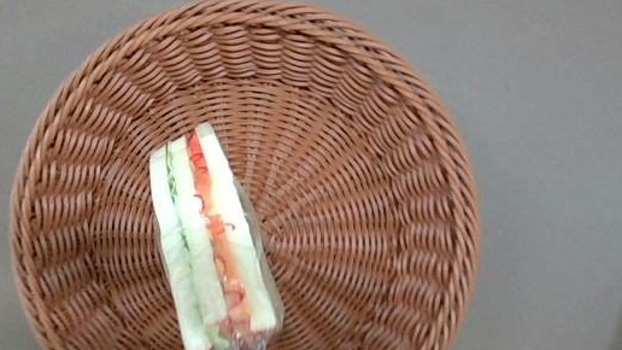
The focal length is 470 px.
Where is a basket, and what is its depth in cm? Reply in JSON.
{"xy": [367, 221], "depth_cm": 32.9}
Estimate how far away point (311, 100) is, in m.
0.32
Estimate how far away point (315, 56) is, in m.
0.29
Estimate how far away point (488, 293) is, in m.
0.35
